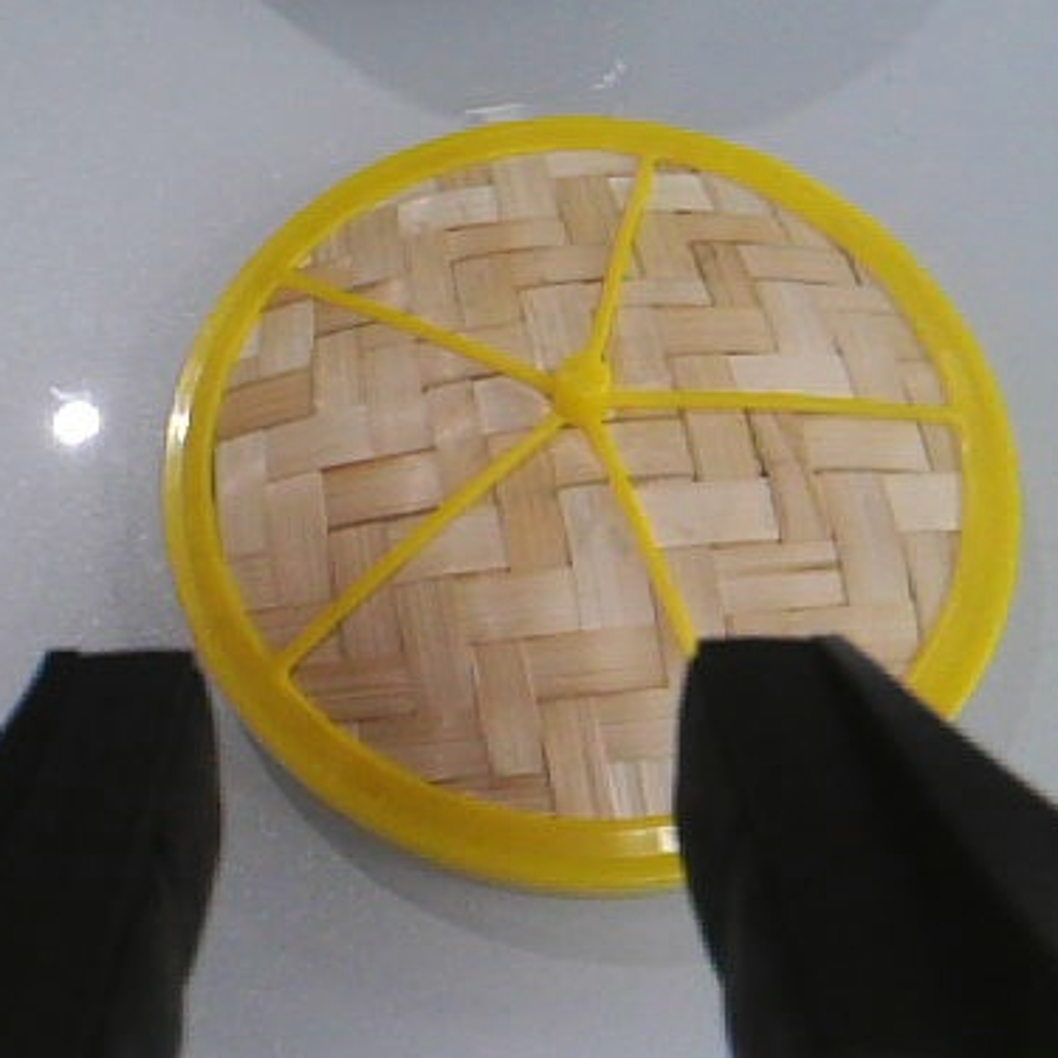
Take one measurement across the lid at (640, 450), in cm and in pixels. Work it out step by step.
Real size ≈ 22.1 cm
Edges: (231, 703), (925, 275)
Apparent size = √((925 - 231)² + (703 - 275)²) = 815 px
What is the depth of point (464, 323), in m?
0.37
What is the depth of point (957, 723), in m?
0.35
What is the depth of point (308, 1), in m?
0.48
